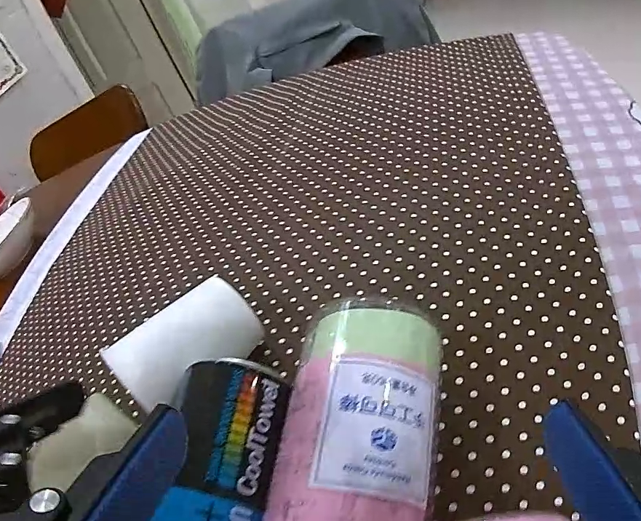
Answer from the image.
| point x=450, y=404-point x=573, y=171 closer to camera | point x=450, y=404 |
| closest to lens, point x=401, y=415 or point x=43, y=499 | point x=43, y=499 |
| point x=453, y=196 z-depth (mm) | 321 |
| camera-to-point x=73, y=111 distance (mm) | 973 |
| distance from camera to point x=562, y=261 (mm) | 243 |
